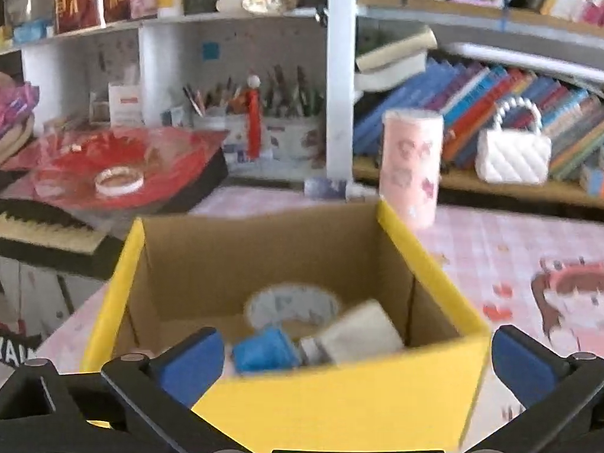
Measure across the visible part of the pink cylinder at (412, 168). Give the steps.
Physical span ≈ 8.0 cm
Edge pixels: (381, 166), (439, 171)
Span in the image = √((439 - 381)² + (171 - 166)²) = 58 px
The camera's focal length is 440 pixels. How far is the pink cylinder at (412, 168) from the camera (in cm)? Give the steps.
Depth = focal length · physical span / span in the image = 440 · 8.0 / 58 = 60.7 cm
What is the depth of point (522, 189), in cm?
70.0
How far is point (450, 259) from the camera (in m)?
0.561
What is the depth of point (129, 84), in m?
0.827
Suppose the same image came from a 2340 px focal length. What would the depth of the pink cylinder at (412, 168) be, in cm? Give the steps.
Depth = focal length · physical span / span in the image = 2340 · 8.0 / 58 = 322.8 cm
